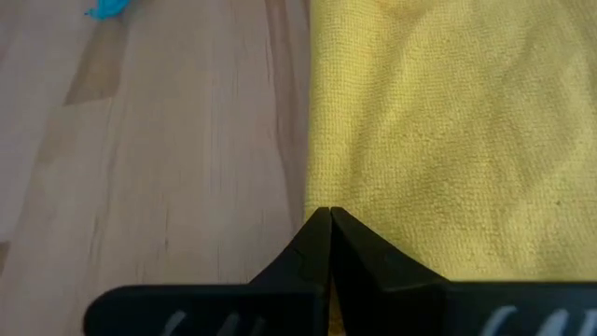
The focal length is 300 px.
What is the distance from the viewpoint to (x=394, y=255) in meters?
0.069

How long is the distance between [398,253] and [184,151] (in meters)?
0.103

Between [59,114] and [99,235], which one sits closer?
[99,235]

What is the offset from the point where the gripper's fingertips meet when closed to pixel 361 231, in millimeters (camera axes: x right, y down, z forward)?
(6, -1, -25)

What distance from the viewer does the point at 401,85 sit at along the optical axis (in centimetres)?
12.7

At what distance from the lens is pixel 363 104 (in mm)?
125

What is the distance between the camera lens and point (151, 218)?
0.125 meters

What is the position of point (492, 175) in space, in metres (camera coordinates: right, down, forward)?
(0.068, 0.002, 0.108)

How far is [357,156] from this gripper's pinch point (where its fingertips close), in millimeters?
27

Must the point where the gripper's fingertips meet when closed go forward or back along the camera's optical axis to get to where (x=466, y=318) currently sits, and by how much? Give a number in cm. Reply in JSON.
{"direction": "back", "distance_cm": 7.4}

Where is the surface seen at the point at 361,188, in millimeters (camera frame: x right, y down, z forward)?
(22, 7, 111)

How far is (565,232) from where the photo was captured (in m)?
0.098

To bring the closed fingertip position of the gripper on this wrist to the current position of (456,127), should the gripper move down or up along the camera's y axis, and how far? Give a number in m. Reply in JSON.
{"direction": "up", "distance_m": 0.035}

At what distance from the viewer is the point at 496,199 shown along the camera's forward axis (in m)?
0.104

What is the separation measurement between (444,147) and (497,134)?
0.021 m

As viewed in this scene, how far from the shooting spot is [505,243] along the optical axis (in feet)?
0.323

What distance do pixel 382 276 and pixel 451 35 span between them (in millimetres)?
122

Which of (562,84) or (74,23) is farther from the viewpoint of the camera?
(74,23)

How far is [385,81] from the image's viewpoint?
12.8 cm

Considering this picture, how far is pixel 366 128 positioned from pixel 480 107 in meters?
0.046

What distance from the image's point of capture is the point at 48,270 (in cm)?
12.3

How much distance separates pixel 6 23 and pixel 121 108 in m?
0.127

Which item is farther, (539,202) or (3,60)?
(3,60)

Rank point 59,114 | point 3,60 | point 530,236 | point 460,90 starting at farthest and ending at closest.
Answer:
point 3,60, point 59,114, point 460,90, point 530,236

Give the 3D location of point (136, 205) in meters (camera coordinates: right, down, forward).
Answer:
(-0.071, 0.016, 0.128)

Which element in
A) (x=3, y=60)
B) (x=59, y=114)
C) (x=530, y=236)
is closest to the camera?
(x=530, y=236)

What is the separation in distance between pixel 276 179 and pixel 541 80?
11.3cm
